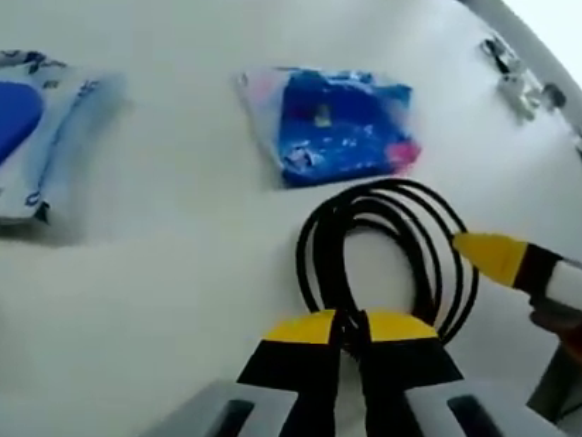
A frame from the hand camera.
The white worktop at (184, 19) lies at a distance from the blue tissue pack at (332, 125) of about 17.3 cm.
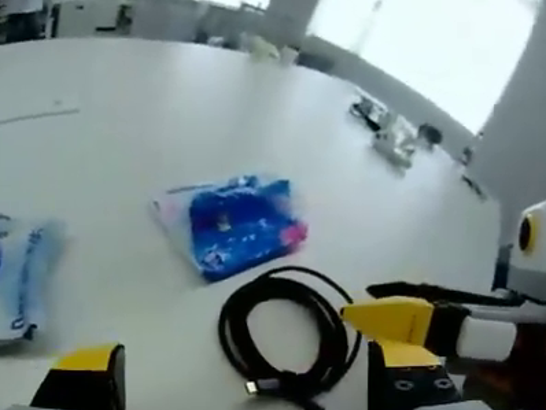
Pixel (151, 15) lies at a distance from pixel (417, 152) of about 181.6 cm.
